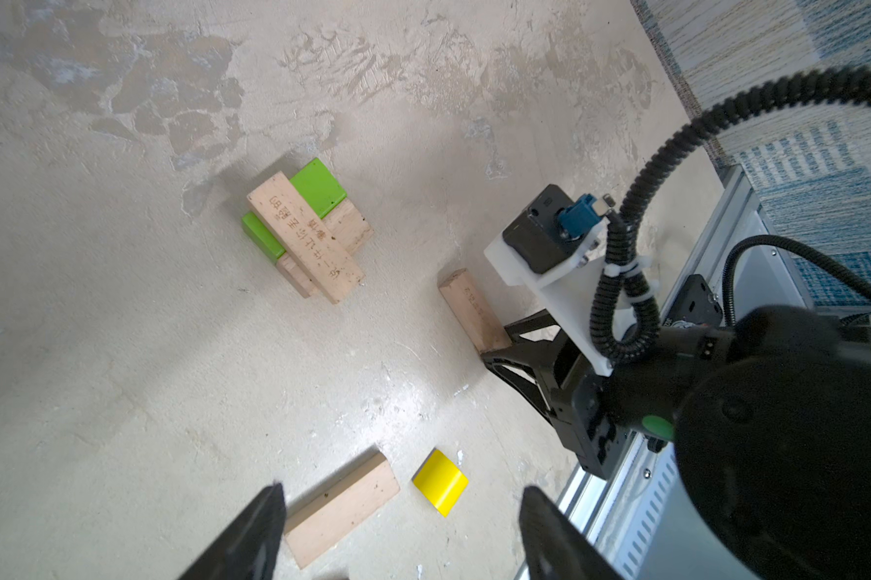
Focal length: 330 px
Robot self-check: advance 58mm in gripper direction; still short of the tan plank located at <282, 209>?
Yes.
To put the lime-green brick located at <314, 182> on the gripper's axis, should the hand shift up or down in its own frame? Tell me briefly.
Go up.
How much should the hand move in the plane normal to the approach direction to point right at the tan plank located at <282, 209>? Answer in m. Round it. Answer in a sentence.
It's 0.07m to the left and 0.04m up in the gripper's frame.
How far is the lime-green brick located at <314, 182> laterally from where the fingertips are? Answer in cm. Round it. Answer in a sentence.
Measured left/right from the fingertips, the lime-green brick located at <314, 182> sits 5cm to the left.
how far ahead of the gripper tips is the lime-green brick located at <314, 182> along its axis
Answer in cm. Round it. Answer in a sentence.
Ignoring sideways offset, the lime-green brick located at <314, 182> is ahead of the fingertips along the gripper's axis by 15cm.
